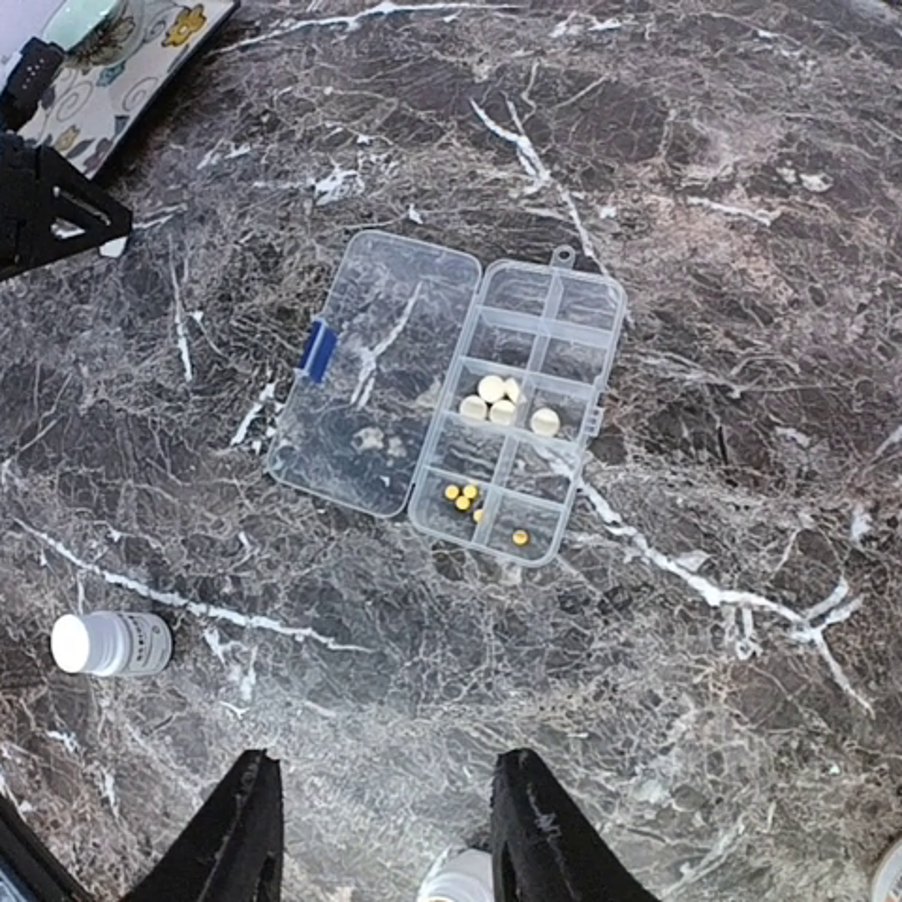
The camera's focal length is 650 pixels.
Query: How far does the TCP still need to travel forward to reach the level of the lid at (x=354, y=421)? Reply in plain English.
Result: Roughly 8.9 in ahead of the tips.
Query: What lateral correction lines the TCP up with the lid at (x=354, y=421)? Reply in plain English.
Result: Best guess: 0.6 in left.
